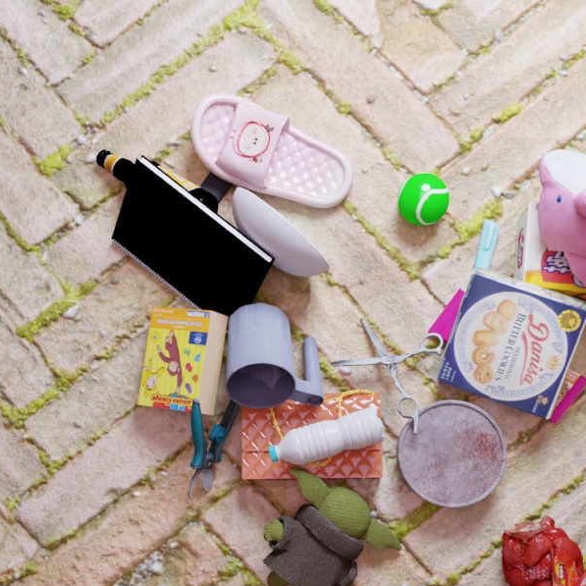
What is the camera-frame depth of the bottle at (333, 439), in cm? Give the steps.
Edge pixels: (270, 455), (382, 422)
Actual span parallel to the image plane: about 13.9 cm
Span in the image = sqrt((382 - 270)^2 + (455 - 422)^2) = 117 px
Focal length: about 900 px
Depth = focal length * actual span / span in the image = 900 * 13.9 / 117 = 106.9 cm
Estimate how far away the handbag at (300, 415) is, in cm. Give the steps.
Edge pixels: (241, 445), (381, 444)
Actual span parallel to the image plane: about 17.5 cm
Span in the image = sqrt((381 - 241)^2 + (445 - 444)^2) = 140 px
Depth = focal length * actual span / span in the image = 900 * 17.5 / 140 = 112.5 cm
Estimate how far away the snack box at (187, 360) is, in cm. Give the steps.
Edge pixels: (190, 308), (175, 410)
Actual span parallel to the image plane: about 13.0 cm
Span in the image = sqrt((190 - 175)^2 + (410 - 308)^2) = 103 px
Depth = focal length * actual span / span in the image = 900 * 13.0 / 103 = 113.6 cm
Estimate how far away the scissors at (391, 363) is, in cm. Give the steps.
Edge pixels: (360, 318), (444, 344)
Actual span parallel to the image plane: about 10.9 cm
Span in the image = sqrt((444 - 360)^2 + (344 - 318)^2) = 88 px
Depth = focal length * actual span / span in the image = 900 * 10.9 / 88 = 111.5 cm
